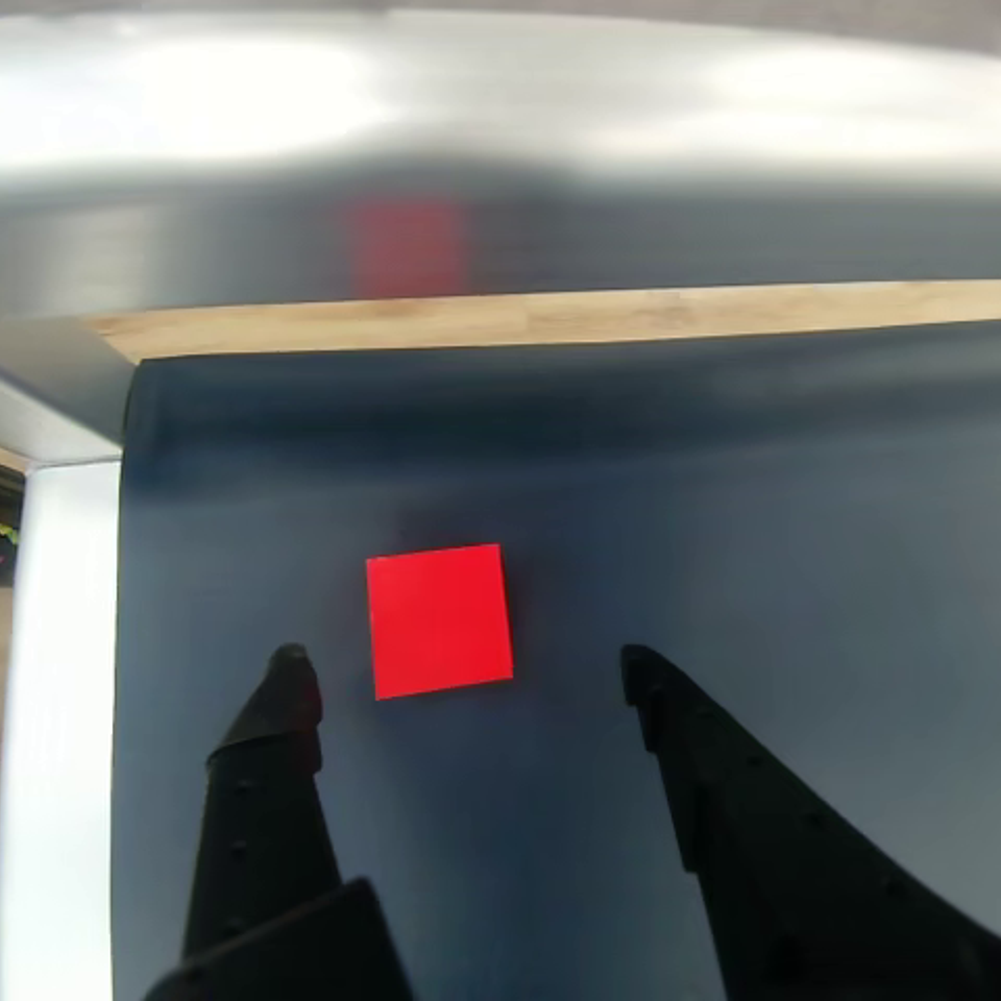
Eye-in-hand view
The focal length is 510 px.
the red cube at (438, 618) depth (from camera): 11.3 cm
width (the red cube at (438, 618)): 3.0 cm
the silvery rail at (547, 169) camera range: 7.4 cm
